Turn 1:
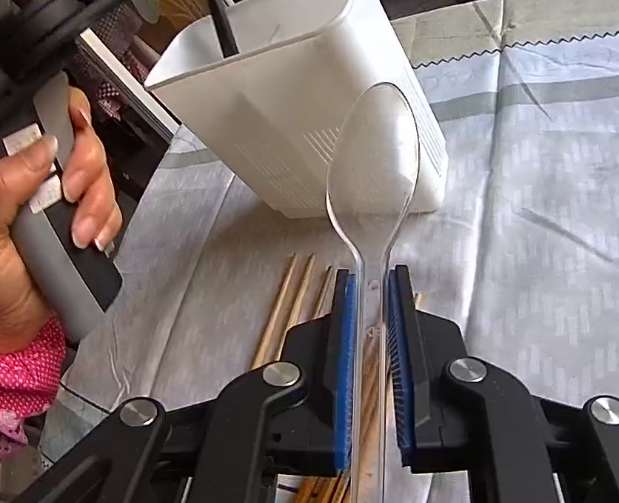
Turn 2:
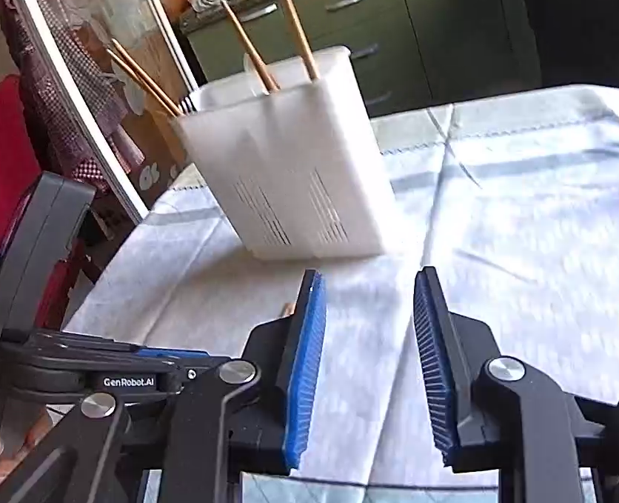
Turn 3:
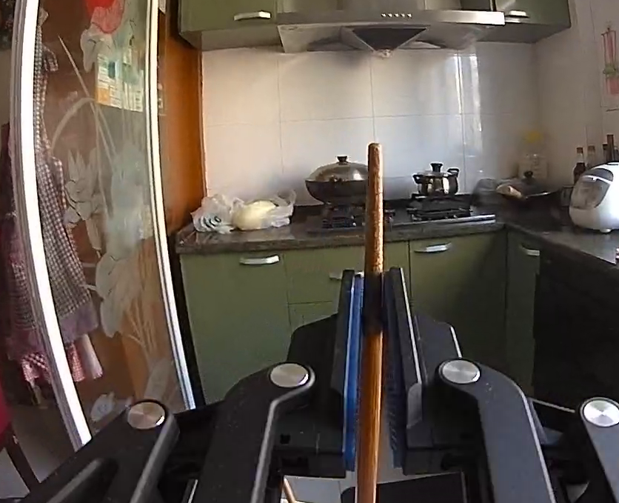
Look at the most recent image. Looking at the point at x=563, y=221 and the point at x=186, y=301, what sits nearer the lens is the point at x=563, y=221.
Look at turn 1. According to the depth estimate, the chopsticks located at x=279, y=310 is 323mm from the camera.
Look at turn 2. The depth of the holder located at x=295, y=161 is 321mm.
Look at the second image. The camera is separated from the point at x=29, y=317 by 173mm.
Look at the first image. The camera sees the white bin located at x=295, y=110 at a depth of 230mm.
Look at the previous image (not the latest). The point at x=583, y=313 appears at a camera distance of 251mm.
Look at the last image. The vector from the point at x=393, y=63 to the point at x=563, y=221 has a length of 1124mm.
